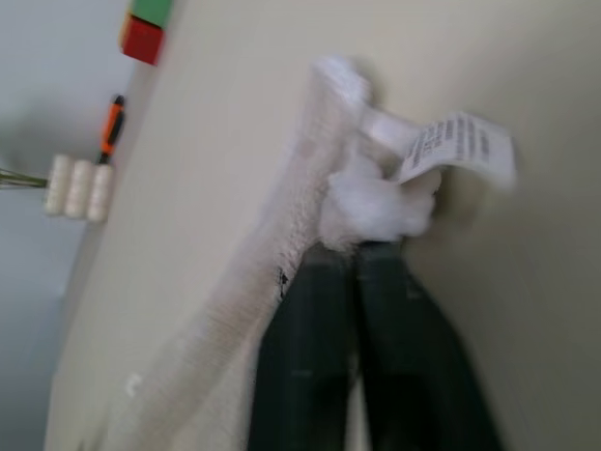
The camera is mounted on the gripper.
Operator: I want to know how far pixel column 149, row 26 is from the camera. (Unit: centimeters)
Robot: Roughly 46 centimeters.
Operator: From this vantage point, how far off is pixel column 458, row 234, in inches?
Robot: Roughly 3 inches.
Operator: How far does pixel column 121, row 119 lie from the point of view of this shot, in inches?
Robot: Roughly 26 inches.
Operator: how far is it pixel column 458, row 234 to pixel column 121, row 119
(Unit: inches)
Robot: Roughly 26 inches.
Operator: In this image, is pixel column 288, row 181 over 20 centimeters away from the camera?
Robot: No.
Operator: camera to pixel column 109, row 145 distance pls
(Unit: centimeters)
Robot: Roughly 67 centimeters.
